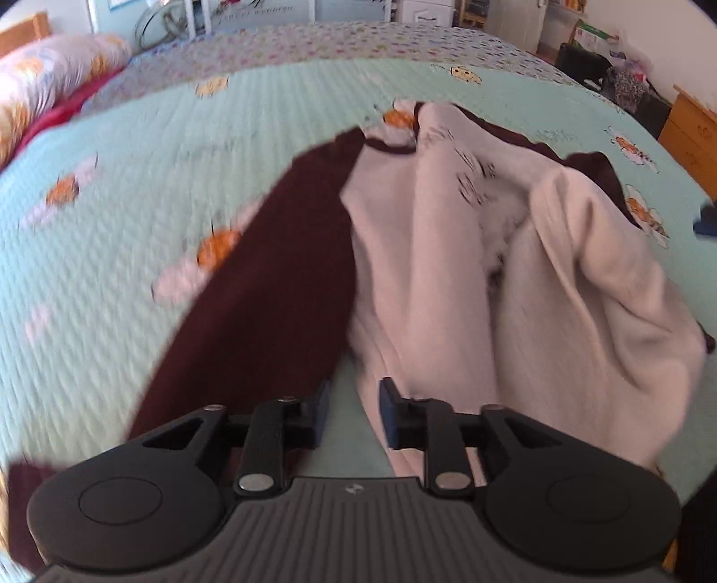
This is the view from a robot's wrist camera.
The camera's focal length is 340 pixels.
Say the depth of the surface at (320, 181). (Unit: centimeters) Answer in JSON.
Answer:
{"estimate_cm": 29.0}
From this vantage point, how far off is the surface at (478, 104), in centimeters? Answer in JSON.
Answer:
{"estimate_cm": 50.9}
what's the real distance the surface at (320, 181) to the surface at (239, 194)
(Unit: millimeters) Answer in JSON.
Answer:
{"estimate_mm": 103}
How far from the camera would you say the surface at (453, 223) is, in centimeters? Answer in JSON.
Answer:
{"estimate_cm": 21.1}
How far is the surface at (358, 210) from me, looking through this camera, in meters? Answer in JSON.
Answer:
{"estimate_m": 0.266}
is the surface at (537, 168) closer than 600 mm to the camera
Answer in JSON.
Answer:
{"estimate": true}
